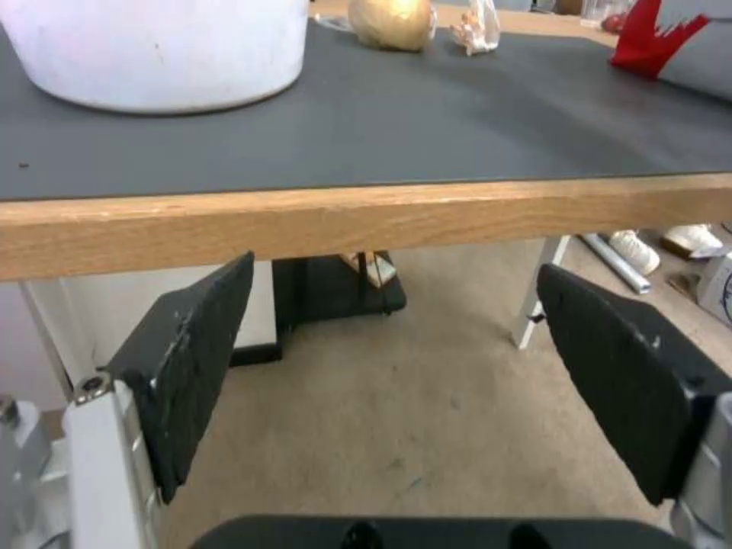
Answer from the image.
does the surface at (345,489) sit further than 200 cm away from the lens
no
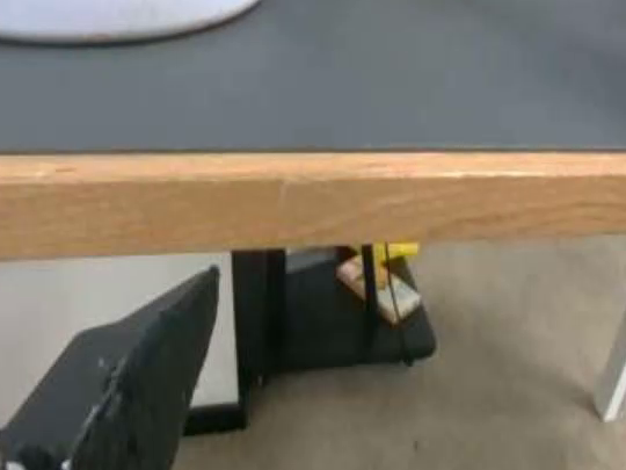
does the surface at (27,325) sit further than 230 cm away from the lens
no
